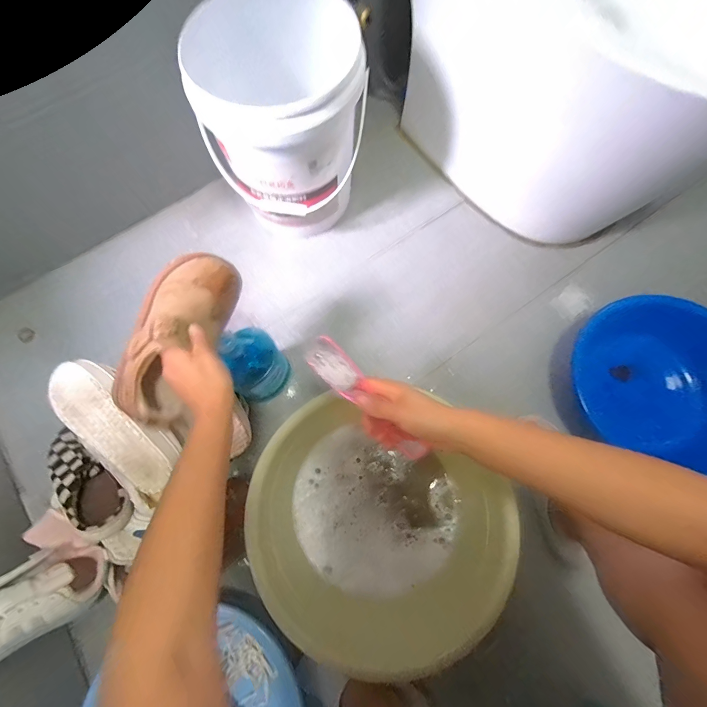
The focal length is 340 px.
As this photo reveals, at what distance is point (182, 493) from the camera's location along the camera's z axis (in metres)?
0.303

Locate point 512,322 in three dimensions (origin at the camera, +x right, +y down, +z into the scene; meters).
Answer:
(0.347, -0.070, 0.765)

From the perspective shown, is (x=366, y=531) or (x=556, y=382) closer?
(x=366, y=531)

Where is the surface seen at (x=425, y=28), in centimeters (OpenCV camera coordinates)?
(14.1, -64.1, 67.1)

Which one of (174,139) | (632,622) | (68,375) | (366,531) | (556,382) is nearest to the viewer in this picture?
(632,622)

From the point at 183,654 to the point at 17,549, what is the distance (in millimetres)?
644

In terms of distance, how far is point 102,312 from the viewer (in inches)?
30.78

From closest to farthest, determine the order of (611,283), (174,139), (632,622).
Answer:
1. (632,622)
2. (174,139)
3. (611,283)

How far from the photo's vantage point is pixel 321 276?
79.9cm

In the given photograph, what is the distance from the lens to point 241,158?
2.012 ft

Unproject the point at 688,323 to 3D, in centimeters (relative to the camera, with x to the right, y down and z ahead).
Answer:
(63.6, -6.0, 67.9)

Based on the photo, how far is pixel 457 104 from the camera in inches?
28.54

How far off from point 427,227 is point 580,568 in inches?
29.19

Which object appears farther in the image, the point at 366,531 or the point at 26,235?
the point at 26,235

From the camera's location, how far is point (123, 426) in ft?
1.661

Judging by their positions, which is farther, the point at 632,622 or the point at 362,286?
the point at 362,286

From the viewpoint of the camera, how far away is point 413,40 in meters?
0.711

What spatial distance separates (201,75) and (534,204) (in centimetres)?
75.0

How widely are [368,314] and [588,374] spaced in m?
0.486

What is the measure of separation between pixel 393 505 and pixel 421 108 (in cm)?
88.6

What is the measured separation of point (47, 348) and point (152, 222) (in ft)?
1.259

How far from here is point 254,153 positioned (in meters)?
0.591

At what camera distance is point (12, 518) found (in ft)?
2.064
